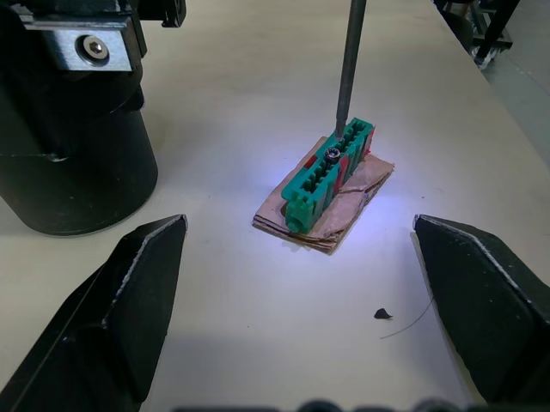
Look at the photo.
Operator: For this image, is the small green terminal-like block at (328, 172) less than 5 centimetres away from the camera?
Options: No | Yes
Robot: No
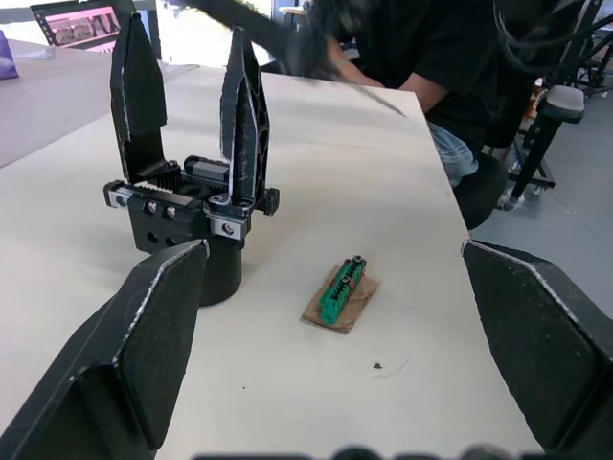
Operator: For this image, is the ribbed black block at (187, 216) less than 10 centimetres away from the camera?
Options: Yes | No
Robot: No
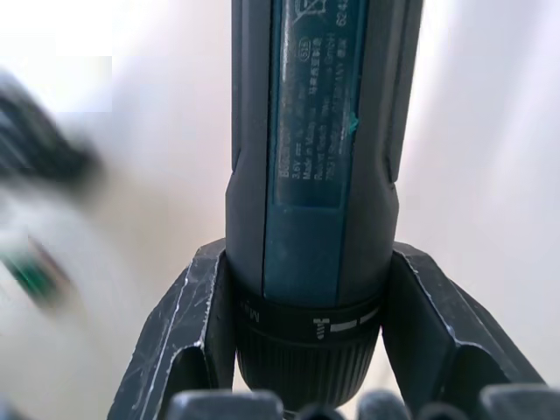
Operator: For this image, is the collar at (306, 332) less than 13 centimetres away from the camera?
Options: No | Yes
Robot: Yes
